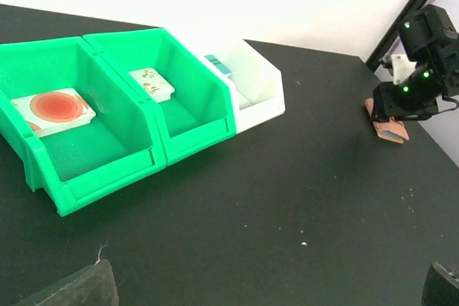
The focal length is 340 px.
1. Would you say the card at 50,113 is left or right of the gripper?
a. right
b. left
b.
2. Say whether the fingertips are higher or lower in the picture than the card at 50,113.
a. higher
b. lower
b.
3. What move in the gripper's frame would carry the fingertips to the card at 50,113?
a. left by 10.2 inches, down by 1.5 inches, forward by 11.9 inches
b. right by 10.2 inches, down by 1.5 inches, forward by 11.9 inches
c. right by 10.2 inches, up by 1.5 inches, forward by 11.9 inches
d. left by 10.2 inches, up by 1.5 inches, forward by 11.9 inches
a.
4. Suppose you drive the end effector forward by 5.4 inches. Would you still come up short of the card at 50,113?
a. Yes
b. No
a.
